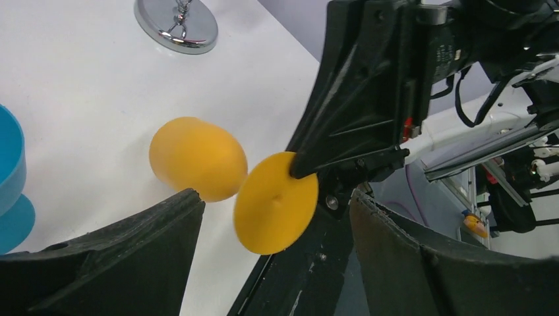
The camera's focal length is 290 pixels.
The side-to-side move that centers the gripper on the blue bowl at x=18, y=232 is 262 mm left.
The distance between the lens and the blue bowl at x=18, y=232 is 284 mm.
